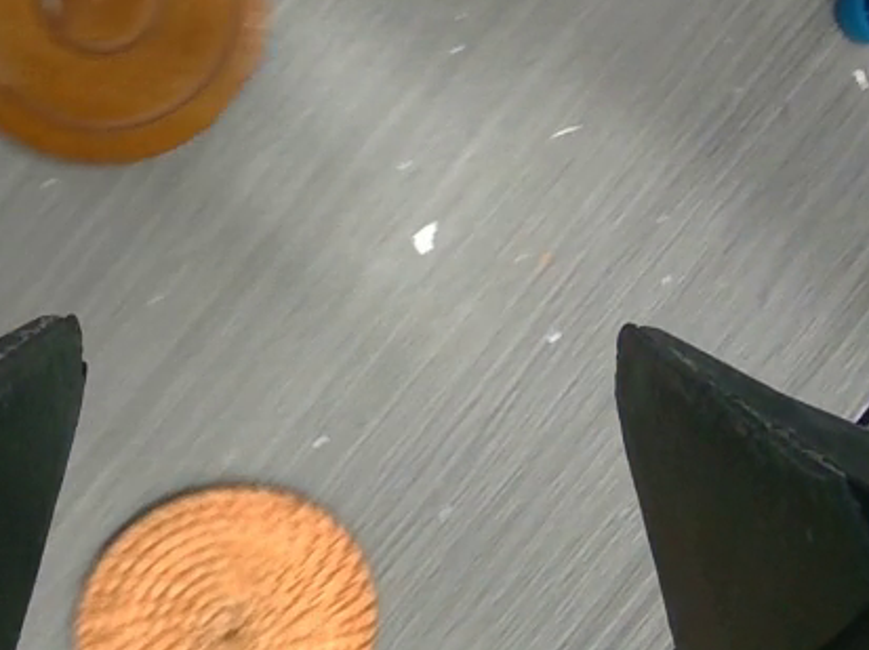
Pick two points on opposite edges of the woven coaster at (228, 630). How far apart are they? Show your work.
Actual size ≈ 10.8 cm
Edge pixels: (76, 606), (377, 606)
Apparent size = 377 - 76 = 301 px
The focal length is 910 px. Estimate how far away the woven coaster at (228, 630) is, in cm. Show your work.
Depth = focal length × actual size / apparent size = 910 × 10.8 / 301 = 32.7 cm
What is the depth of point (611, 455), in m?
0.353
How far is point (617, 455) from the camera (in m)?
0.354
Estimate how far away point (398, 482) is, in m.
0.338
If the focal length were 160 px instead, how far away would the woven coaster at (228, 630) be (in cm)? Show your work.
Depth = focal length × actual size / apparent size = 160 × 10.8 / 301 = 5.7 cm
